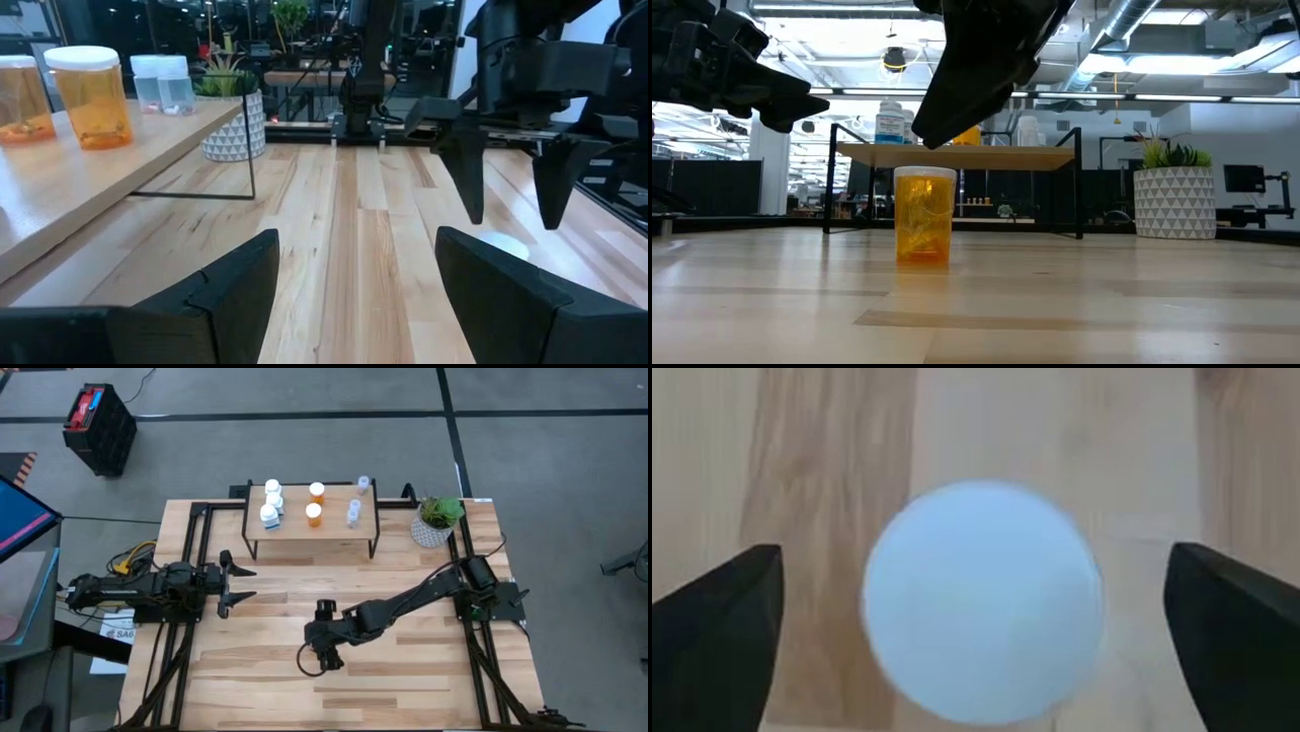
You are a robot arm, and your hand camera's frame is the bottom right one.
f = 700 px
How wide must the gripper open to fit around the white cap seen at 987,597? Round it.
Answer:
5 centimeters
